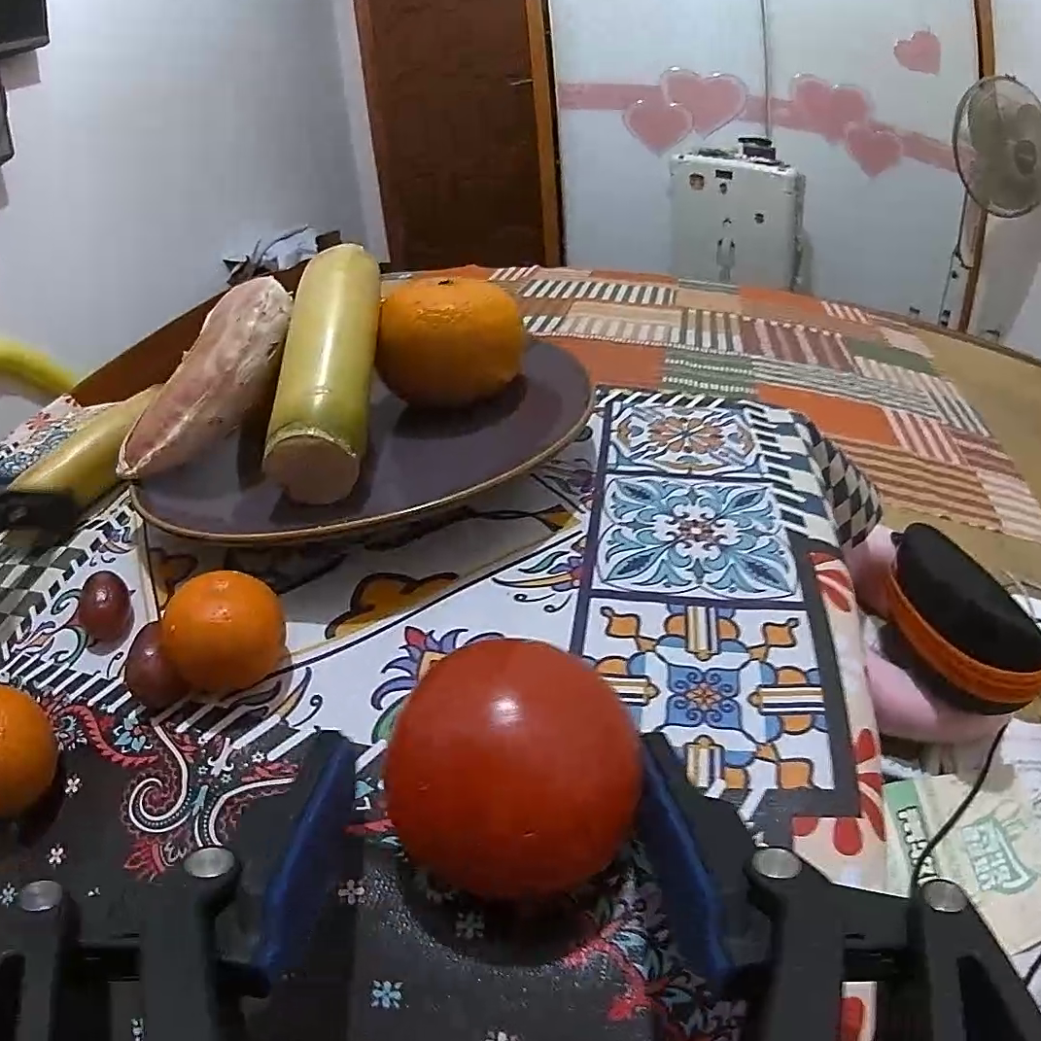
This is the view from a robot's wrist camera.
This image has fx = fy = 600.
Teleop here, how wide is the tomato seen at <512, 756> so I can set the jaws? (in mm) Roughly is fine. Digits only.
45
Where along the depth axis is the dark purple plate seen at <426, 463>, counting from the camera? (in mm) Roughly is fine. Digits only.
220
